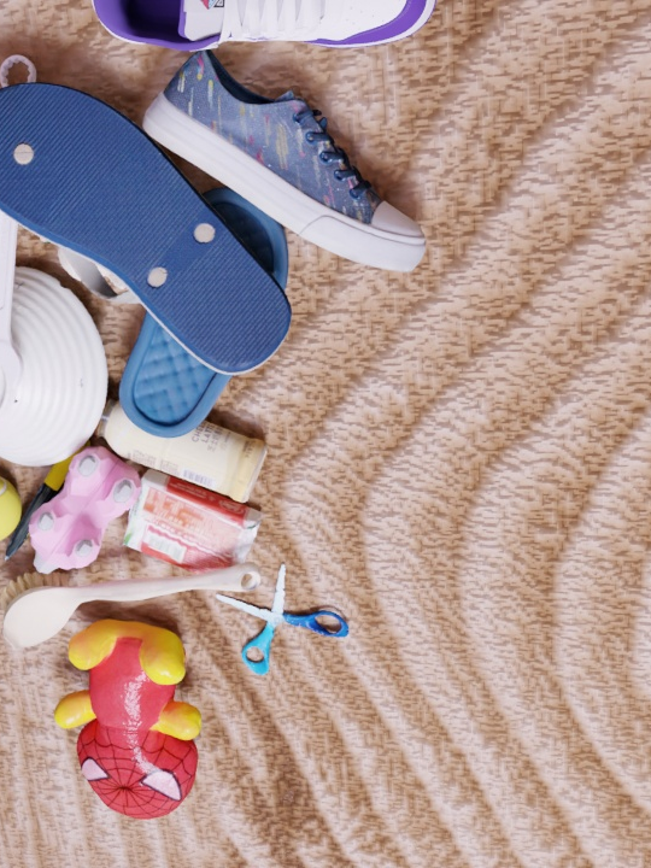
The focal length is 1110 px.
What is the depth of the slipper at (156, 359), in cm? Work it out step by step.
Edges: (256, 206), (149, 434)
Real size across the line of sight ~ 20.3 cm
Size in the image = sqrt((256 - 149)**2 + (434 - 206)**2) = 252 px
Depth = focal length * real size / size in the image = 1110 * 20.3 / 252 = 89.4 cm
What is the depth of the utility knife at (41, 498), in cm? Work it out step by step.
Edges: (71, 454), (5, 559)
Real size across the line of sight ~ 11.9 cm
Size in the image = sqrt((71 - 5)**2 + (559 - 454)**2) = 124 px
Depth = focal length * real size / size in the image = 1110 * 11.9 / 124 = 106.5 cm
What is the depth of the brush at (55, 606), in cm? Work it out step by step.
Edges: (3, 632), (256, 567)
Real size across the line of sight ~ 24.2 cm
Size in the image = sqrt((256 - 3)**2 + (632 - 567)**2) = 261 px
Depth = focal length * real size / size in the image = 1110 * 24.2 / 261 = 102.9 cm
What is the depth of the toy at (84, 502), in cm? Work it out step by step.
Edges: (120, 458), (38, 571)
Real size across the line of sight ~ 12.6 cm
Size in the image = sqrt((120 - 38)**2 + (571 - 458)**2) = 140 px
Depth = focal length * real size / size in the image = 1110 * 12.6 / 140 = 99.9 cm
